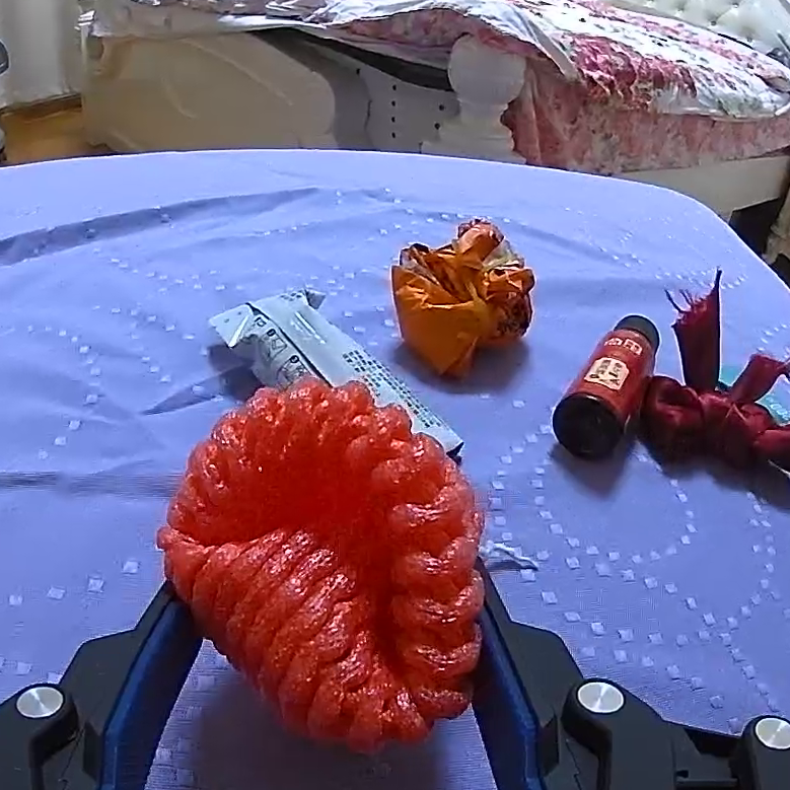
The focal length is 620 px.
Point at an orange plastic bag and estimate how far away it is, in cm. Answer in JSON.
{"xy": [458, 296], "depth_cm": 20.5}
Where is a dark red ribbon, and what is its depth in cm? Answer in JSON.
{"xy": [690, 416], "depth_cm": 17.9}
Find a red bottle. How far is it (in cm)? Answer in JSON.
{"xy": [599, 407], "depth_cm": 17.1}
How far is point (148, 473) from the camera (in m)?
0.175
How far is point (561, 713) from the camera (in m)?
0.073
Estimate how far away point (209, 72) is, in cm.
115.8
